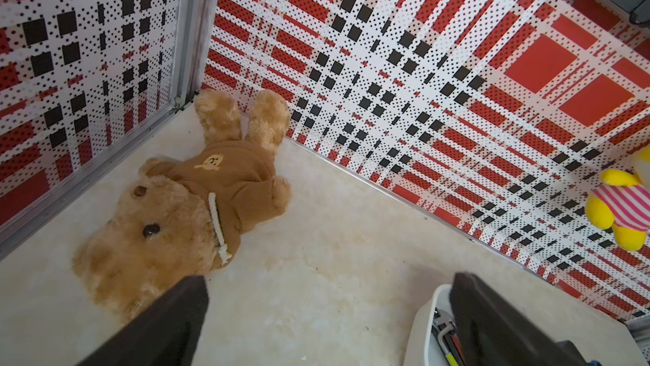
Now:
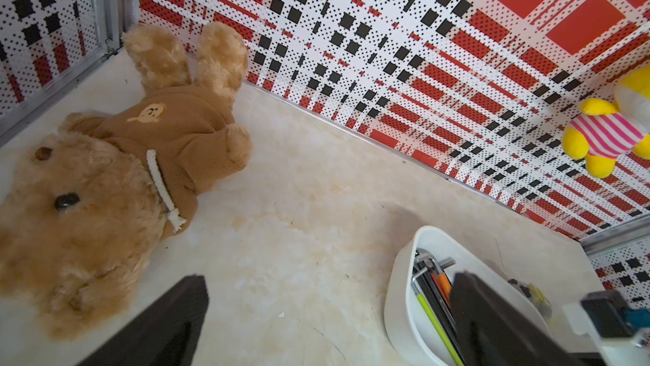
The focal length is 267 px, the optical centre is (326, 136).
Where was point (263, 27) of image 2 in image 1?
[301, 91]
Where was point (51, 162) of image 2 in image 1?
[145, 198]
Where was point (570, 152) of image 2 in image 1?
[594, 221]
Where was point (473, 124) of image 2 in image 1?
[494, 186]
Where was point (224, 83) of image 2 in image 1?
[270, 139]
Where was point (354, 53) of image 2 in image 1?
[380, 116]
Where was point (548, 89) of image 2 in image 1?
[568, 157]
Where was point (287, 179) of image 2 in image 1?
[315, 226]
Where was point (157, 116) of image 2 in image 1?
[217, 165]
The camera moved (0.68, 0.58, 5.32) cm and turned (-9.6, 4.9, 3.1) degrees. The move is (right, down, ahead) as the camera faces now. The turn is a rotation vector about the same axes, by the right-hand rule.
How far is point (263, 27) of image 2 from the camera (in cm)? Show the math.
Same point in image 1: (301, 91)
Lens distortion: small, but non-square pixels can throw off triangulation
Estimated depth ~ 46.1 cm
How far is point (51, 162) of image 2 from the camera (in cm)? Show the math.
Same point in image 1: (145, 198)
Lens distortion: small
Without the rotation = (145, 198) rotated by (9.6, -4.9, -3.1) degrees = (118, 165)
Parallax in x = 118 - 51 = 67 px
Pixels from centre = 118 - 326 = -208 px
Depth = (focal length * move right - pixels from centre * move ahead) / parallax = (267 * 0.68 - (-208) * 5.32) / 67 = (181.56 - (-1106.56)) / 67 = 1288.12 / 67 = 19.2 cm
